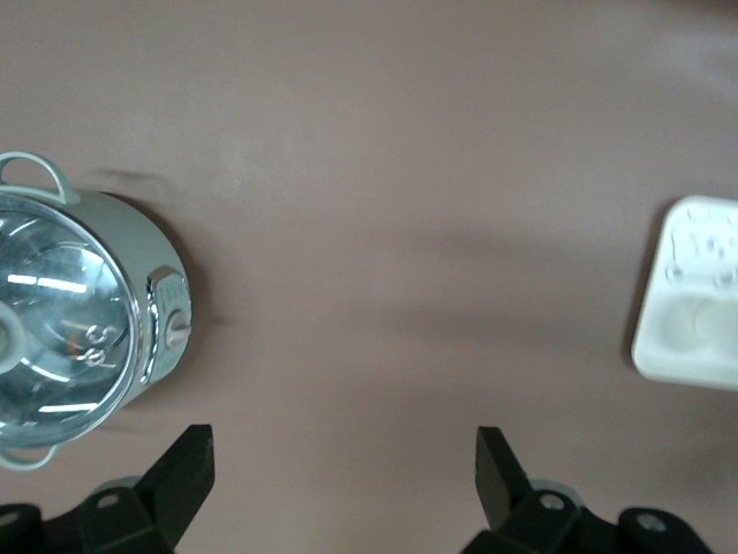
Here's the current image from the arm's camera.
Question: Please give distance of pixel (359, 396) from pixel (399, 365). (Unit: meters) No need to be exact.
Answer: Roughly 0.07 m.

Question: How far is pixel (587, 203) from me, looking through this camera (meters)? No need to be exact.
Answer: Roughly 0.53 m.

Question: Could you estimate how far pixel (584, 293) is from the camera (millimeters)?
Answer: Roughly 548 mm.

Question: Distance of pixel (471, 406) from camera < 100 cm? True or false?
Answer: True.

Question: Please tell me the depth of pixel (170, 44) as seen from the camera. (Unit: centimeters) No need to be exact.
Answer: Roughly 49 cm.

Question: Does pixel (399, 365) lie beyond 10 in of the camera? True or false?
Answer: True.

